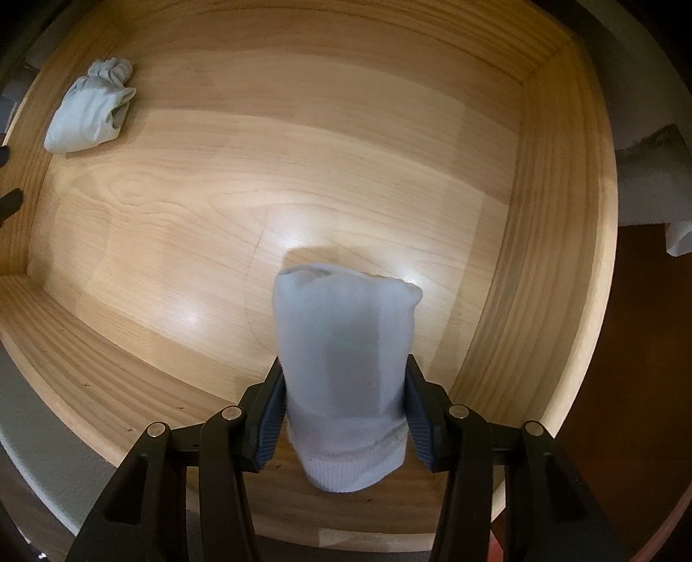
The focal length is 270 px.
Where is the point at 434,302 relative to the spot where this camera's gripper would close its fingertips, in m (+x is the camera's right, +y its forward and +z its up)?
(0.048, 0.012, 0.031)

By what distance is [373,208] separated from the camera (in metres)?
0.133

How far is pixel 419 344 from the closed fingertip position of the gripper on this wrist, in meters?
0.044

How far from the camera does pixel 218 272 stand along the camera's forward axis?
0.442ft

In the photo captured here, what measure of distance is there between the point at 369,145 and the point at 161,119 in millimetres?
143

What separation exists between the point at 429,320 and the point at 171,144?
0.192m

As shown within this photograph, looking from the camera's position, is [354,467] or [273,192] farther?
[273,192]

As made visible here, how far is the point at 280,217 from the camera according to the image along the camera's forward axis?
132mm

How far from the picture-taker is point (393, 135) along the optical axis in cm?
12.9

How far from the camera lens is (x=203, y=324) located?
138mm

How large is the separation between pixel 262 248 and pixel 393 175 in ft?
0.261

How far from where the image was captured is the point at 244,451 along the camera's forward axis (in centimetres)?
6.1

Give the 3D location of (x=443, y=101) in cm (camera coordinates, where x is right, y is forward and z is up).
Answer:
(6.1, 12.6, 12.0)

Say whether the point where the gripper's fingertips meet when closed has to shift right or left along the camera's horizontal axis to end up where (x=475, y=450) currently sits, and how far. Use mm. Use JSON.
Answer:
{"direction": "right", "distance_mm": 33}

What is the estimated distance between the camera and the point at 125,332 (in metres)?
0.138

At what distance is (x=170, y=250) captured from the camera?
0.434ft

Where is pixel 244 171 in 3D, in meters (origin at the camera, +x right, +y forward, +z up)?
(-0.056, 0.128, 0.067)

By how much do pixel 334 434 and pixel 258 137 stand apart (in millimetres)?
152

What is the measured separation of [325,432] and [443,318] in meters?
0.090

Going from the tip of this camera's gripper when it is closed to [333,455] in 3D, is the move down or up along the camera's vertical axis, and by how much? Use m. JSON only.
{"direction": "down", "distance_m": 0.027}

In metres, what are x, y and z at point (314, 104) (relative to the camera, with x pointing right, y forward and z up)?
(-0.018, 0.125, 0.108)

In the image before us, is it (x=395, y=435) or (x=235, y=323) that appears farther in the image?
(x=235, y=323)

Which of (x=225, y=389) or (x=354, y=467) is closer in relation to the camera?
(x=354, y=467)

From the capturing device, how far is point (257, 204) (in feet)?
0.430

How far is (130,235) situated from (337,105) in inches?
6.00
